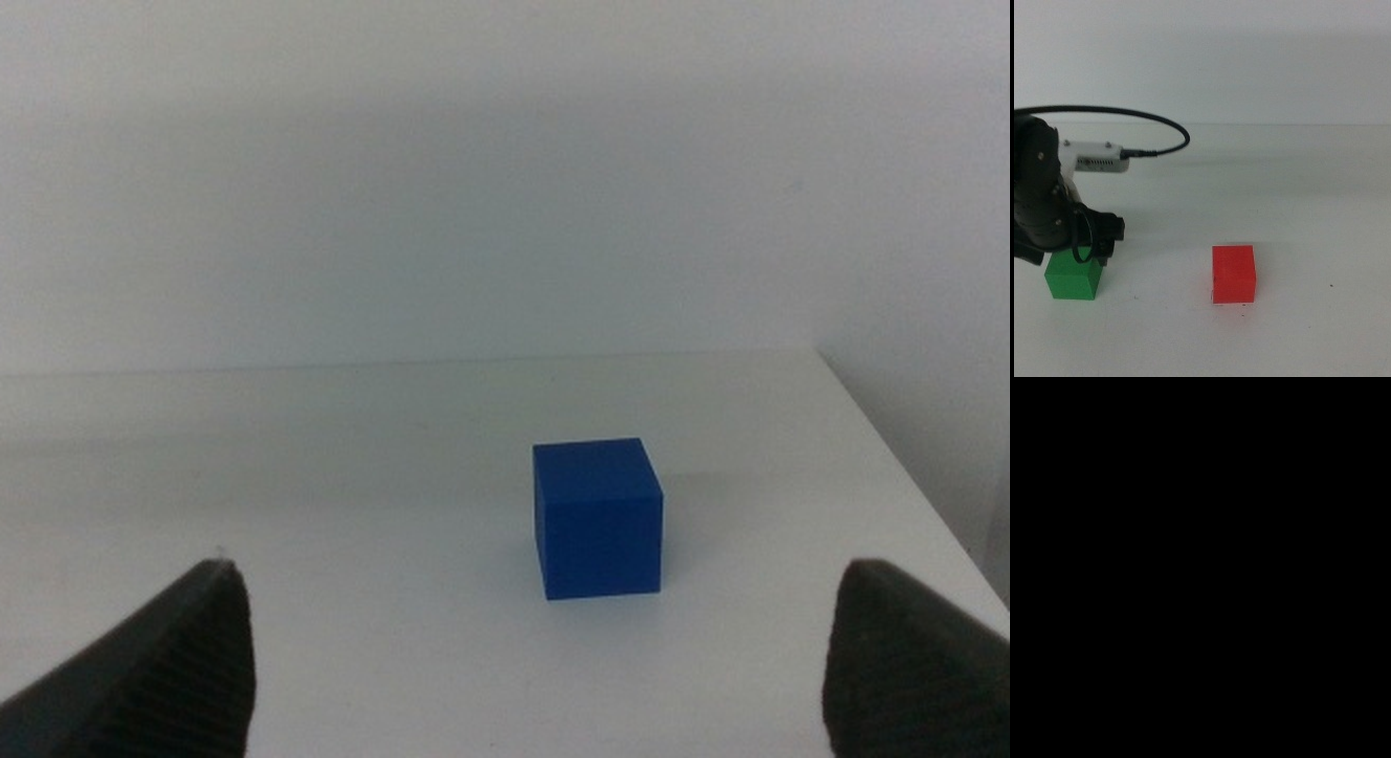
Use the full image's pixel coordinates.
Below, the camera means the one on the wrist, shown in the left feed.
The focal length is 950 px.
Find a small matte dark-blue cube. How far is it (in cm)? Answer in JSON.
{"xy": [596, 518], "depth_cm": 39.5}
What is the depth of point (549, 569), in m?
0.410
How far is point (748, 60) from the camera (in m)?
0.584
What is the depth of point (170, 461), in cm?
54.3
